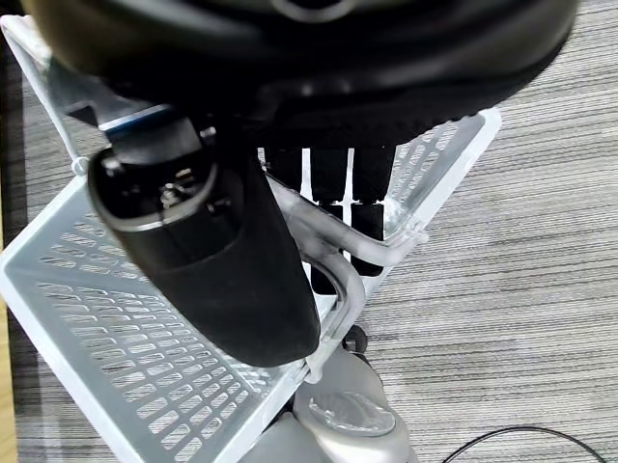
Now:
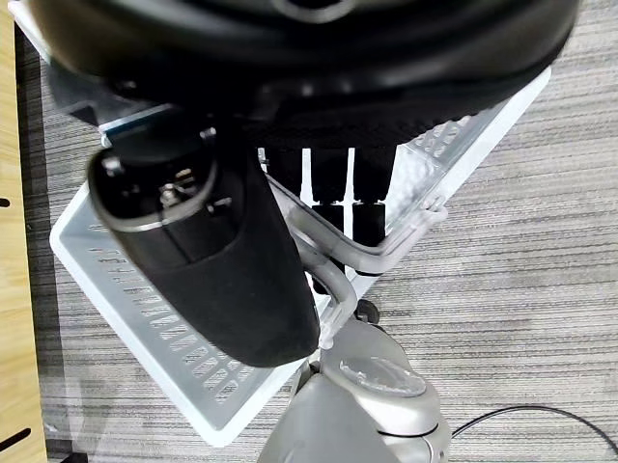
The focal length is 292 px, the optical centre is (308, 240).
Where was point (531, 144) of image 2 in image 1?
[505, 168]
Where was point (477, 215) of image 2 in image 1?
[457, 238]
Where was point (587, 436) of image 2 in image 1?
[578, 455]
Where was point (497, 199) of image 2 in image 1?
[476, 221]
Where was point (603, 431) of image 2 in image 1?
[593, 449]
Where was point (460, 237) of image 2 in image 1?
[442, 259]
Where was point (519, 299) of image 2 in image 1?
[502, 319]
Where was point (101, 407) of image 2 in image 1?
[82, 447]
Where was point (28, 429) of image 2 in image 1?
out of view
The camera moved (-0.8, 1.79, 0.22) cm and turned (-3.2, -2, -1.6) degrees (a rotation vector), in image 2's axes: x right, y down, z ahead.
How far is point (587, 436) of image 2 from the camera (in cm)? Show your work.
In image 1: (578, 455)
Lens distortion: too large to triangulate
Depth ~ 47.5 cm
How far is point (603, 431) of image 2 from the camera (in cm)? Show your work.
In image 1: (593, 449)
Lens distortion: too large to triangulate
Depth ~ 47.1 cm
